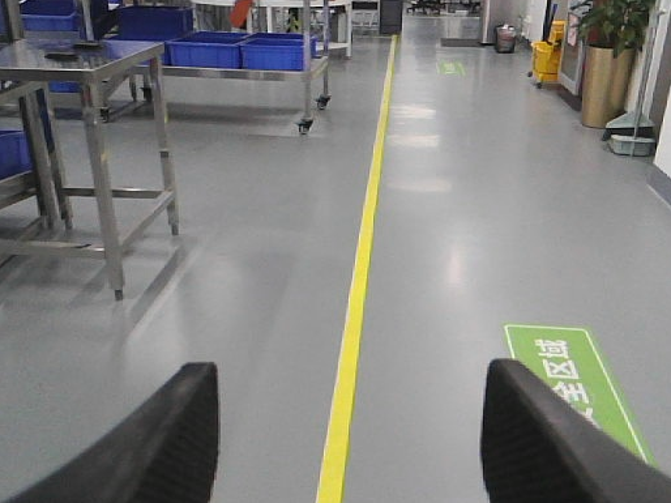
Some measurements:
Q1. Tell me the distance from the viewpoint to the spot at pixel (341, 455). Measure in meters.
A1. 1.56 metres

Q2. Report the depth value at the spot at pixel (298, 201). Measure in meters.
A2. 3.13 metres

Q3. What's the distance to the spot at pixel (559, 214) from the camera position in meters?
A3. 3.01 metres

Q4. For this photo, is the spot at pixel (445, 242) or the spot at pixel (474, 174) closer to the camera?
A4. The spot at pixel (445, 242)

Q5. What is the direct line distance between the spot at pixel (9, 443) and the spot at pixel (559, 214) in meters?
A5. 2.40 metres

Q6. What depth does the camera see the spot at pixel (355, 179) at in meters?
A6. 3.44 metres

